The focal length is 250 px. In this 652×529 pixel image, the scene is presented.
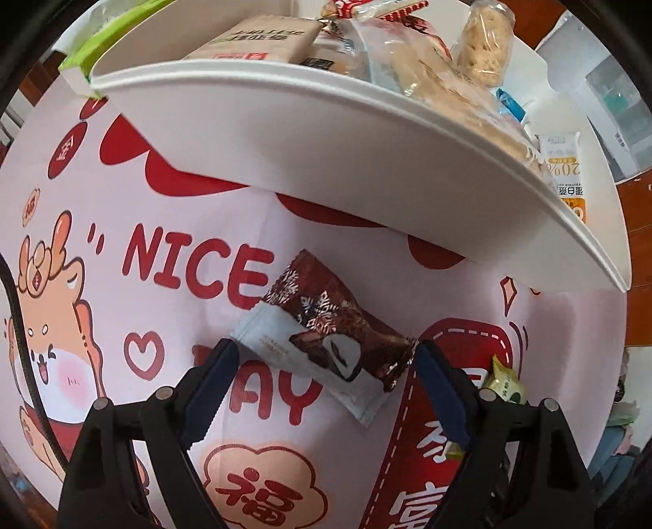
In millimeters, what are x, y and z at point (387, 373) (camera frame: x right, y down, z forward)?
(31, 48, 115)

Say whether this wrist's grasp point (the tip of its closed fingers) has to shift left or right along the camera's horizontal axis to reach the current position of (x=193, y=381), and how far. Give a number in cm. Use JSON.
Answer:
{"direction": "left", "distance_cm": 4.8}

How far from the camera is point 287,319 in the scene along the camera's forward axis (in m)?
0.11

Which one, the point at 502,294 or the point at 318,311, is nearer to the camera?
the point at 318,311

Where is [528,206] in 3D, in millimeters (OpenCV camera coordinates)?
(70, -24, 63)

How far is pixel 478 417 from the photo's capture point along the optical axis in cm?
6.0

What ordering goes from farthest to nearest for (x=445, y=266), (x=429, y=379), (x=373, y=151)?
(x=445, y=266), (x=429, y=379), (x=373, y=151)

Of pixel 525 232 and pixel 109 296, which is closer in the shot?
pixel 525 232

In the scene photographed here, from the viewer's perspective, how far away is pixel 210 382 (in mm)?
83

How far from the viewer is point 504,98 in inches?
6.23

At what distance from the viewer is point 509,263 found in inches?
4.73

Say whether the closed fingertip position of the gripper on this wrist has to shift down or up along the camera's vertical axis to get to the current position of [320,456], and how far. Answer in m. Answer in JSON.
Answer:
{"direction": "down", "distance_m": 0.067}

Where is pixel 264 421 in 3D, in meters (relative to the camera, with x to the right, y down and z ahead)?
(-0.032, 0.077, 0.114)

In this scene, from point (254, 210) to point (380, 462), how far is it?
0.17 metres

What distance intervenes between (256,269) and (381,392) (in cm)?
9.0

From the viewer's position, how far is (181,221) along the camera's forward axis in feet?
0.40

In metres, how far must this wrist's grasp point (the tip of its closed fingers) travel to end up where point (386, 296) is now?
0.04

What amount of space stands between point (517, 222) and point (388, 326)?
83 mm

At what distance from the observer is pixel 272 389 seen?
117mm

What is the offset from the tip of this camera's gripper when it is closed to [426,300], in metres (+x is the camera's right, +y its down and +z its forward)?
(0.058, -0.021, 0.004)

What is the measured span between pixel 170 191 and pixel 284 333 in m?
0.11

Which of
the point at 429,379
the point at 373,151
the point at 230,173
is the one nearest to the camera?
the point at 373,151

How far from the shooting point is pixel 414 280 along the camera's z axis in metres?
0.14

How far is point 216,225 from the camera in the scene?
125mm

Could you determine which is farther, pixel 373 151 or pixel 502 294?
pixel 502 294

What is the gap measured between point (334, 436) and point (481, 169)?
139 millimetres

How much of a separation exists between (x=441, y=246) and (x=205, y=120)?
0.14 meters
